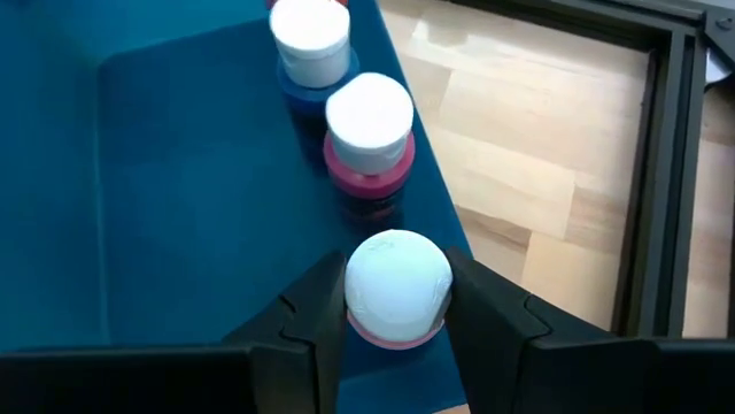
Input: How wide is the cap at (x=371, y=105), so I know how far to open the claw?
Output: Approximately 2.5 centimetres.
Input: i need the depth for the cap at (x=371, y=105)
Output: Approximately 11.4 centimetres.
